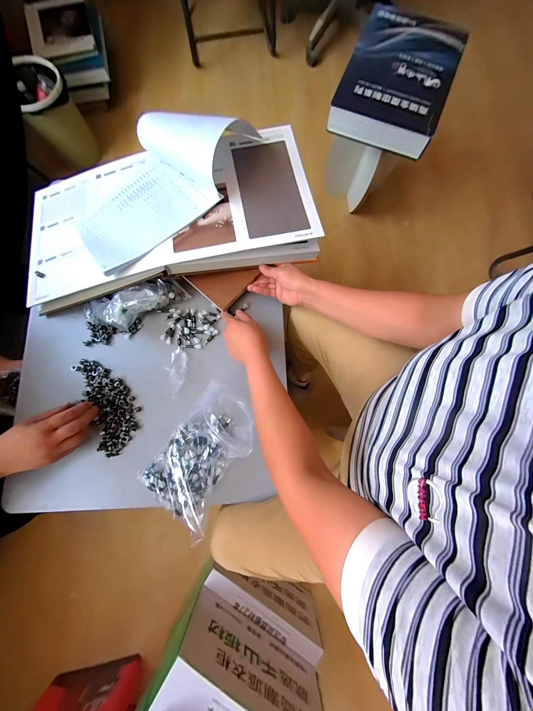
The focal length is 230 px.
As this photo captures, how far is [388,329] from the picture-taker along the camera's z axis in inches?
15.86

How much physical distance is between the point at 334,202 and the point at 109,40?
1316 millimetres

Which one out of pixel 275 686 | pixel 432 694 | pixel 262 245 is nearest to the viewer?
pixel 432 694

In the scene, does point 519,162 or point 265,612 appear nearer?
point 265,612

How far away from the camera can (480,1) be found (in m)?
1.139

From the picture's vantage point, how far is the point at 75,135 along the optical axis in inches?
39.04

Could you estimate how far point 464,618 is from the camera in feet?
0.414

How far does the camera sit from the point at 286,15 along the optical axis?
3.723ft

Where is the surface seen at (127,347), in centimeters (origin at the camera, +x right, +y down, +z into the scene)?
(-31.7, -1.7, 52.1)

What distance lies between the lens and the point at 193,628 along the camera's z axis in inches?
21.43

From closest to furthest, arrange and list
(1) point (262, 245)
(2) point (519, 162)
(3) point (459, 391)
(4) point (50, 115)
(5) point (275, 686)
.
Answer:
(3) point (459, 391) < (1) point (262, 245) < (5) point (275, 686) < (4) point (50, 115) < (2) point (519, 162)

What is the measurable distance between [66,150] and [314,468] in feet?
5.192

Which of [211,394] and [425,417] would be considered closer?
[425,417]

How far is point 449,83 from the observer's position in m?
0.629

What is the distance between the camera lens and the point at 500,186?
3.453ft

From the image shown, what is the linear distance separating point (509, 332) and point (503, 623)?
207mm

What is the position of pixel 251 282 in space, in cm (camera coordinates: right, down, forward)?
(-3.4, -16.7, 52.2)

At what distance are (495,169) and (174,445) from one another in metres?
1.697

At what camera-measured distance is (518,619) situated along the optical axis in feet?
0.382

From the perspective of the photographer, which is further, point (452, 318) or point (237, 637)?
point (237, 637)

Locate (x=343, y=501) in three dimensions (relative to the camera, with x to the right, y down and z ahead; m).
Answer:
(0.077, 0.147, 0.230)

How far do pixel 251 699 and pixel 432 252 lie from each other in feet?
5.513

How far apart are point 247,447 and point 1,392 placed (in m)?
0.615
